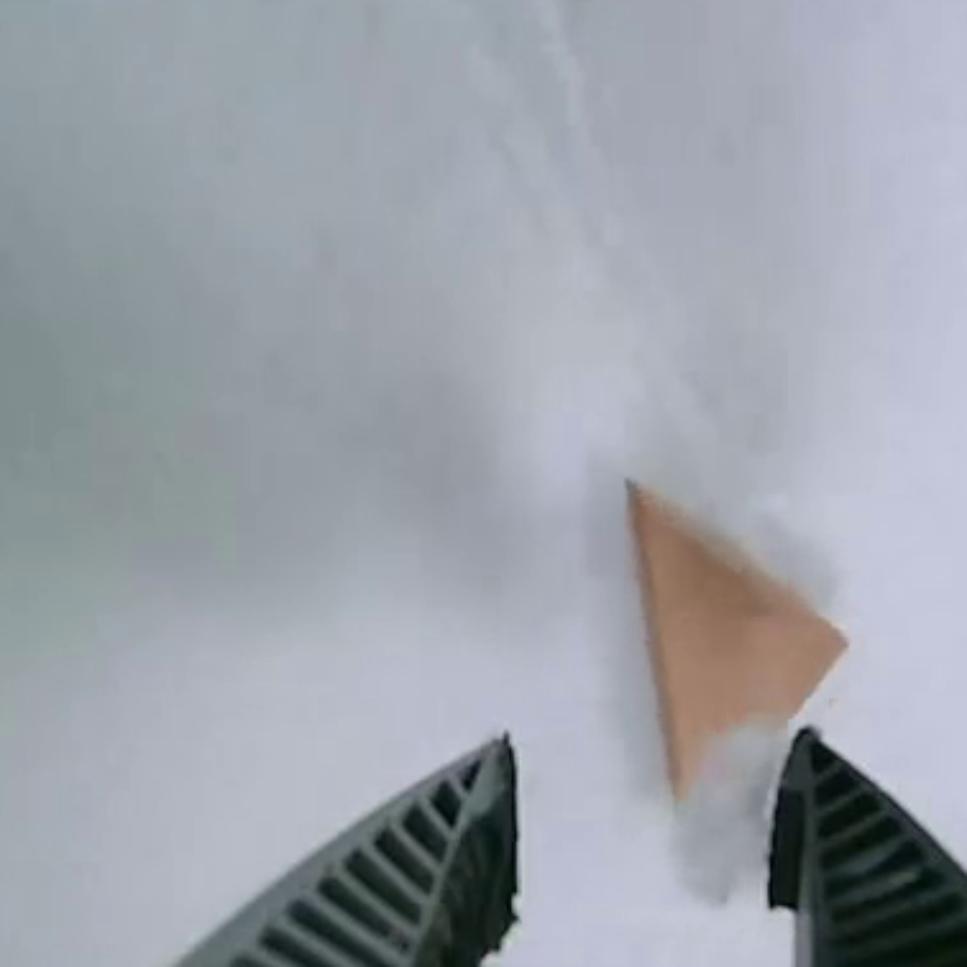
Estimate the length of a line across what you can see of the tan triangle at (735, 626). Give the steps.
Actual size ~ 2.1 cm
Endpoints: (650, 640), (815, 614)
Apparent size = sqrt((815 - 650)**2 + (640 - 614)**2) = 167 px
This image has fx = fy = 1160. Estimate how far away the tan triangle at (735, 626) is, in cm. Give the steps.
Depth = focal length * actual size / apparent size = 1160 * 2.1 / 167 = 14.6 cm
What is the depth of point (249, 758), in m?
0.142
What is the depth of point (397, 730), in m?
0.142
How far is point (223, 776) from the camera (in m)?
0.143
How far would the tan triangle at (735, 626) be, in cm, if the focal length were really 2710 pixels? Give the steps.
Depth = focal length * actual size / apparent size = 2710 * 2.1 / 167 = 34.1 cm
